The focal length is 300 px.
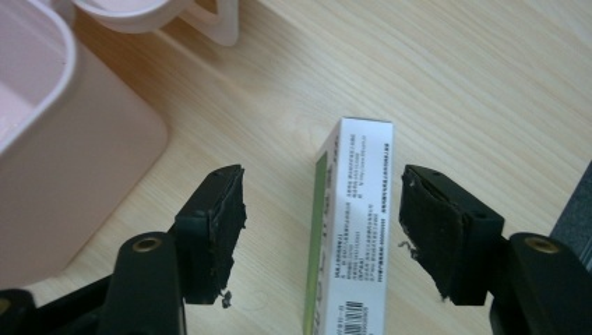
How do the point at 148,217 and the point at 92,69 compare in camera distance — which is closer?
the point at 92,69

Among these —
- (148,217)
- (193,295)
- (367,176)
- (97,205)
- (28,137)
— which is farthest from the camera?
(148,217)

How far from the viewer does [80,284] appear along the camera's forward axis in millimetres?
224

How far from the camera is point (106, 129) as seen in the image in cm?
15.8

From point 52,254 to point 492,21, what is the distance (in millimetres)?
397

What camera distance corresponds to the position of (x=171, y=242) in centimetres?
6.8

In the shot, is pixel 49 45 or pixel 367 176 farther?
pixel 49 45

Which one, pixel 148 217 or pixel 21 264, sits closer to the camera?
pixel 21 264

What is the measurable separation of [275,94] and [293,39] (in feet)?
0.173

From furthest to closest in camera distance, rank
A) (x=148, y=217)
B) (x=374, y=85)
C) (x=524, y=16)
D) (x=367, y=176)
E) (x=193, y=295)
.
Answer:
(x=524, y=16) > (x=374, y=85) > (x=148, y=217) > (x=367, y=176) > (x=193, y=295)

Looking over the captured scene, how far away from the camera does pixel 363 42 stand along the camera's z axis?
0.267 meters

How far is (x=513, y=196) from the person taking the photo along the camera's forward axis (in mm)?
254

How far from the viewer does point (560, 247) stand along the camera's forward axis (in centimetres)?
6.4

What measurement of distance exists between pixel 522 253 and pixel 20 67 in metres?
0.340

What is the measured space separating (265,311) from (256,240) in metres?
0.054

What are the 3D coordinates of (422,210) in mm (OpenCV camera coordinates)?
(37, 13, 89)

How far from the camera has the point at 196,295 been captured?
0.075 metres

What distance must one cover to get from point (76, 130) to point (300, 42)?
18.8 centimetres

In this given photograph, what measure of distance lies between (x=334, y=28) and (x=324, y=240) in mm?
192

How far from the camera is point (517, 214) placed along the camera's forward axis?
0.252 m

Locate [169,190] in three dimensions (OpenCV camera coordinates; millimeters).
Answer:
(-99, 18, 238)

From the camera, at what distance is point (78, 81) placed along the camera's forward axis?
12.2 centimetres

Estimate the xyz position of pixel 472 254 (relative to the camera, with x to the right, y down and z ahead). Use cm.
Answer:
(4.2, 2.1, 7.1)
